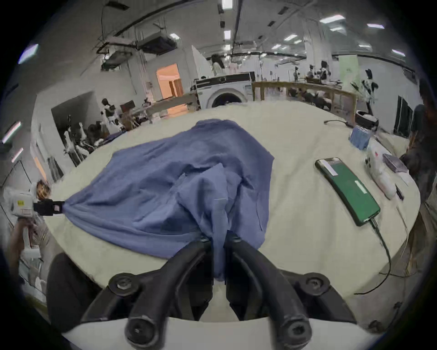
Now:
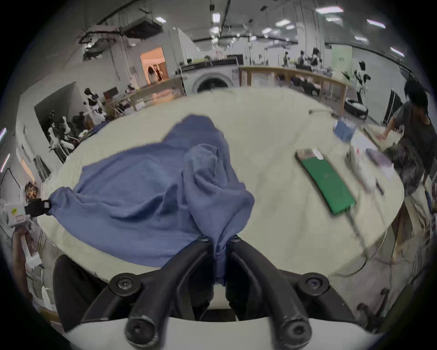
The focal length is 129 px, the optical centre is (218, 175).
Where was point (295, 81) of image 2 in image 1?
[306, 97]
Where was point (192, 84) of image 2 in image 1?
[207, 100]
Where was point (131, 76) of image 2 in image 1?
[147, 91]
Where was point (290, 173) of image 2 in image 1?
[312, 181]
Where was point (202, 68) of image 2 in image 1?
[216, 83]
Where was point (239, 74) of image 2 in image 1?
[252, 90]
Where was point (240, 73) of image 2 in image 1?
[253, 88]
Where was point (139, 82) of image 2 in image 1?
[155, 97]
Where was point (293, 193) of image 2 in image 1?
[317, 202]
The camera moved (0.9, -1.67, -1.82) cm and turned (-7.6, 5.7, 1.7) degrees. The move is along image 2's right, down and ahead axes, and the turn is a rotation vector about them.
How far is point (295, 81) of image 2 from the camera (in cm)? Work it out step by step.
Same point in image 1: (306, 97)
Lens distortion: too large to triangulate
Depth by eye ≈ 328.4 cm
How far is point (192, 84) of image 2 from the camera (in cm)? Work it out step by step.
Same point in image 1: (207, 100)
Lens distortion: too large to triangulate
Depth by eye ≈ 114.5 cm
